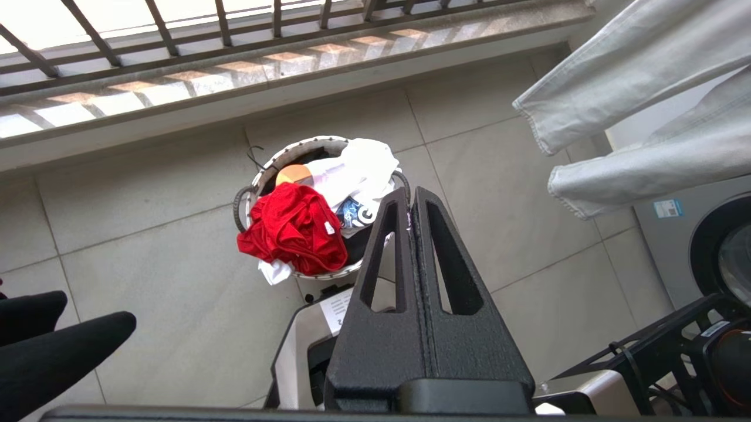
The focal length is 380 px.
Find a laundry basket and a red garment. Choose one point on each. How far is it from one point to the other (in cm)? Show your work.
Laundry basket: pixel (332, 144), depth: about 100.6 cm
Red garment: pixel (288, 236), depth: about 84.6 cm
Gap in the image plane: about 24.6 cm
Depth gap = 100.6 - 84.6 = 16.0 cm
Distance = sqrt(gap in the image plane^2 + depth gap^2) = sqrt(24.6^2 + 16.0^2) = 29.3 cm
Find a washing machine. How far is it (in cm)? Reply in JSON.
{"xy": [694, 220], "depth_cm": 139.7}
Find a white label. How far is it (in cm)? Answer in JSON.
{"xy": [335, 305], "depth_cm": 104.2}
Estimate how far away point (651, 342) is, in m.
0.466
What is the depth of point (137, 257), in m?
1.179
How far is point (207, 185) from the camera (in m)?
1.252
